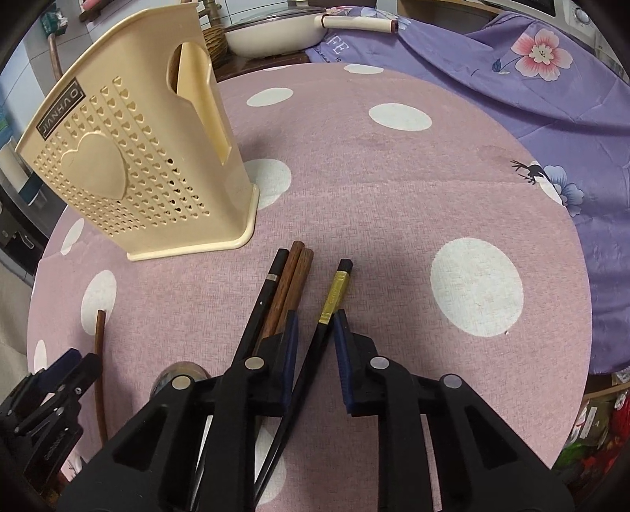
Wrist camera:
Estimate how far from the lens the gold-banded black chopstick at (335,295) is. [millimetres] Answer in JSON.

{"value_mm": 133}

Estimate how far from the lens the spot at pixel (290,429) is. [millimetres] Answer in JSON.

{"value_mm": 103}

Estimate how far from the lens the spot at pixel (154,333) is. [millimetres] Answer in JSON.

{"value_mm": 140}

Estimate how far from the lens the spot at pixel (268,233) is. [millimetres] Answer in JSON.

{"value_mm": 169}

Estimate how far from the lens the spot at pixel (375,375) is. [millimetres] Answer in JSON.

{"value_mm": 71}

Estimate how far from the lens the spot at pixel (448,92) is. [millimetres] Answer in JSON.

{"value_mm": 264}

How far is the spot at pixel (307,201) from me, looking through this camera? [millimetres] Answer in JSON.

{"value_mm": 179}

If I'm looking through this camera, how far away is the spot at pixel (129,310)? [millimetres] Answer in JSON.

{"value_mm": 152}

